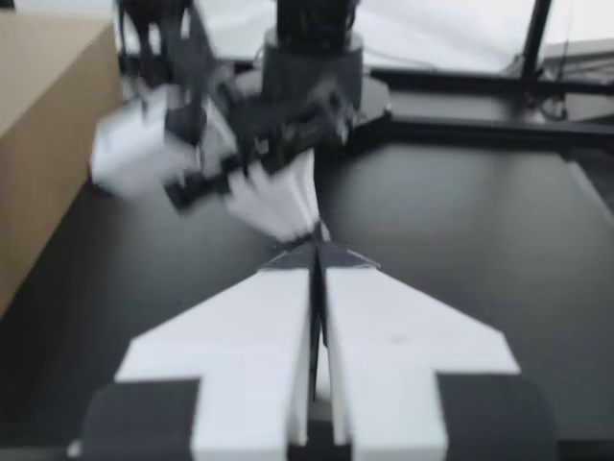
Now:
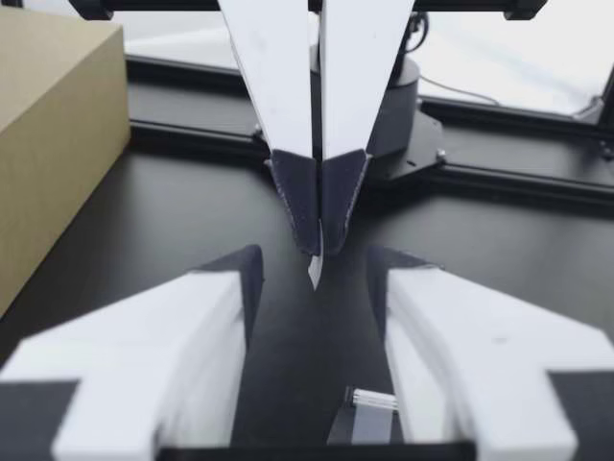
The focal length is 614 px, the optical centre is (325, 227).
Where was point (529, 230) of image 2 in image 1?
[465, 162]
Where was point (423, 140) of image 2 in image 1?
[372, 99]
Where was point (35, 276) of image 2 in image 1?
[67, 226]
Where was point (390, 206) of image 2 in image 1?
[350, 153]
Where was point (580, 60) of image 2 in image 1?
[502, 25]
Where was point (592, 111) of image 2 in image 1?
[516, 67]
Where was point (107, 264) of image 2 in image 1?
[123, 213]
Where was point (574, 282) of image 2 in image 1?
[502, 196]
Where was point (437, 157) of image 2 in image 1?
[385, 111]
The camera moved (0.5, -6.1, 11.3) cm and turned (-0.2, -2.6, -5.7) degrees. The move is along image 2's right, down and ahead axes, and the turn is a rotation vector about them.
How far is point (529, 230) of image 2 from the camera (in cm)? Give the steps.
Match in image 1: (465, 162)
Lens distortion: small
Without the rotation = (465, 162) rotated by (0.2, 2.6, 5.7) degrees = (501, 175)
Shift in y = 175 − 230 = -55 px
Pixels from centre = 175 − 227 = -52 px
Depth = (focal length × move down − pixels from centre × move ahead) ÷ shift = (614 × (-6.1) − (-52) × 11.3) ÷ (-55) = (-3745.4 − (-587.6)) ÷ (-55) = -3157.8 ÷ (-55) = 57.4 cm
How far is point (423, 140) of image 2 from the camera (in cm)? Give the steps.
Match in image 1: (372, 99)
Lens distortion: small
Without the rotation = (372, 99) rotated by (0.2, 2.6, 5.7) degrees = (413, 103)
Shift in y = 103 − 140 = -37 px
Pixels from centre = 103 − 227 = -124 px
Depth = (focal length × move down − pixels from centre × move ahead) ÷ shift = (614 × (-6.1) − (-124) × 11.3) ÷ (-37) = (-3745.4 − (-1401.2)) ÷ (-37) = -2344.2 ÷ (-37) = 63.4 cm
